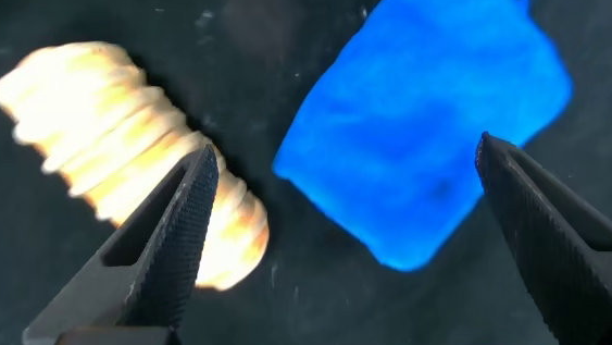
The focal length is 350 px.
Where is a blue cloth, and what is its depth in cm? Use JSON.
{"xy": [447, 72], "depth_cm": 18.4}
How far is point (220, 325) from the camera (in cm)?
22.5
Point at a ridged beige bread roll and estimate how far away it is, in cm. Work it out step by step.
Location: (101, 122)
Edge pixels: (93, 206), (184, 117)
Apparent size = √((184 − 93)² + (206 − 117)²) = 127 px
Real size ≈ 6.0 cm
Distance from the camera = focal length × real size / apparent size = 350 × 6.0 / 127 = 16.5 cm
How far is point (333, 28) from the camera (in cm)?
19.6
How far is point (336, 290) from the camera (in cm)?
23.7
